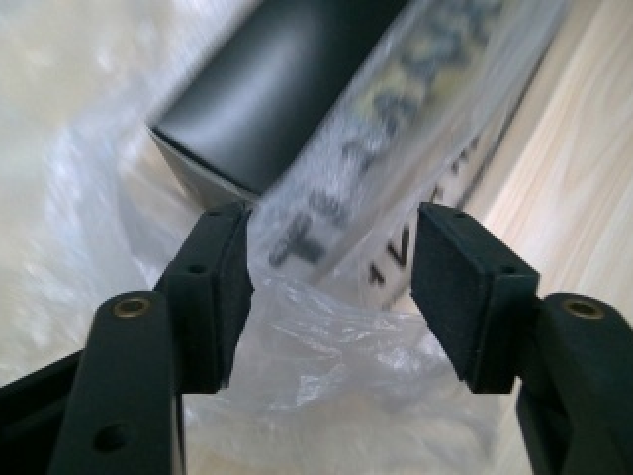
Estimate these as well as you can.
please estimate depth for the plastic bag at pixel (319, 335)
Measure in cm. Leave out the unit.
17
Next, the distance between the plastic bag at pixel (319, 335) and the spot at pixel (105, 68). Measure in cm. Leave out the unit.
16
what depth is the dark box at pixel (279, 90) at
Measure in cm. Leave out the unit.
15
